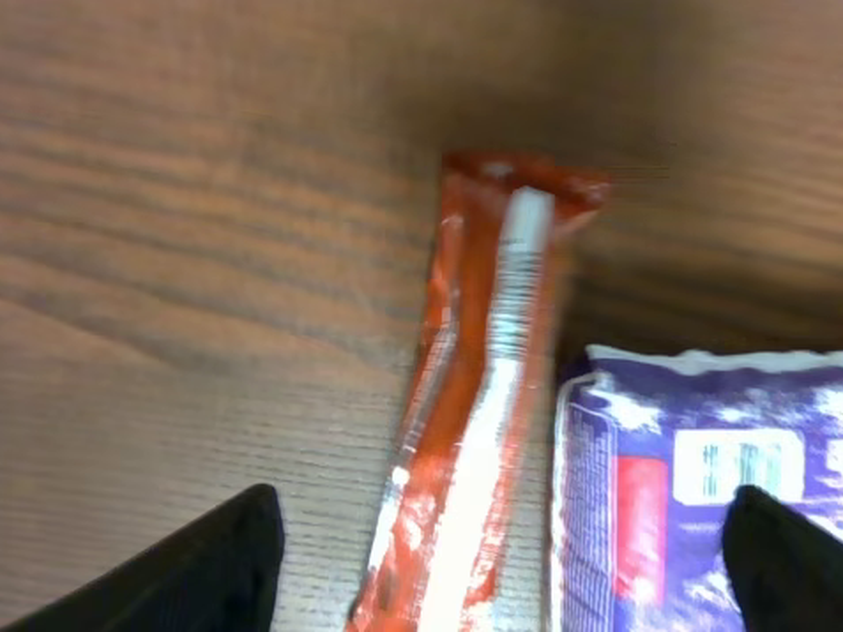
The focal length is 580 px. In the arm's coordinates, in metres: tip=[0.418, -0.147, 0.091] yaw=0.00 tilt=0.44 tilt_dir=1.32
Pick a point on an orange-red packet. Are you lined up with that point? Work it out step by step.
Orange-red packet: at (470, 403)
Where the gripper would land: (468, 420)
Gap right in the picture ≈ 0.001 m
Gap up in the picture ≈ 0.005 m
Picture right, in the arm's axes = (cos(yaw), sin(yaw)) = (cos(0.00), sin(0.00)) = (1.000, 0.000)
Picture up, in the arm's axes = (-sin(yaw), cos(yaw)) = (0.000, 1.000)
Move = gap right * picture right + gap up * picture up = 0.001 * (1.000, 0.000) + 0.005 * (0.000, 1.000) = (0.001, 0.005) m
Goal = tip + move = (0.418, -0.147) + (0.001, 0.005) = (0.419, -0.142) m
Length of the move = sqrt(0.001^2 + 0.005^2) = 0.005 m
Lined up (within 0.02 m)? 0.005 < 0.02, so yes
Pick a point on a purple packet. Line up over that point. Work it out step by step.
Purple packet: at (782, 474)
Where the gripper would land: (468, 420)
Gap right in the picture ≈ 0.081 m
Gap up in the picture ≈ -0.009 m
Picture right, in the arm's axes = (cos(yaw), sin(yaw)) = (cos(0.00), sin(0.00)) = (1.000, 0.000)
Picture up, in the arm's axes = (-sin(yaw), cos(yaw)) = (0.000, 1.000)
Move = gap right * picture right + gap up * picture up = 0.081 * (1.000, 0.000) + (-0.009) * (0.000, 1.000) = (0.081, -0.009) m
Goal = tip + move = (0.418, -0.147) + (0.081, -0.009) = (0.499, -0.156) m
Length of the move = sqrt(0.081^2 + (-0.009)^2) = 0.081 m
Lined up before the move (within 0.02 m)? 0.081 >= 0.02, so no
